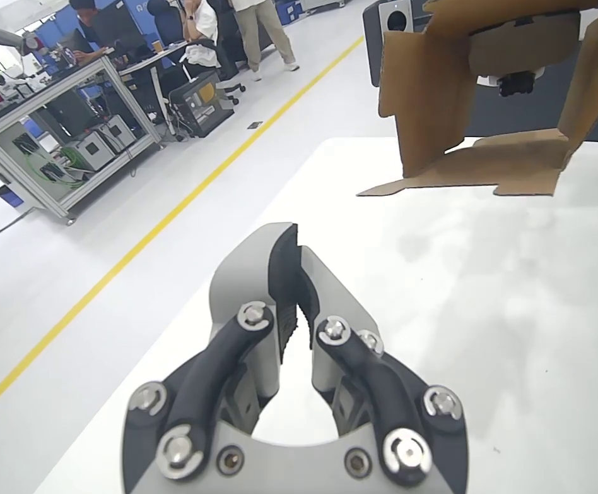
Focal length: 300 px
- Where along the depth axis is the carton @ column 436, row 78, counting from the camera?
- 0.6ft
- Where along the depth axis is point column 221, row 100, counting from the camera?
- 9.8ft
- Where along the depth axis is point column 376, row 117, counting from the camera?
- 6.8ft
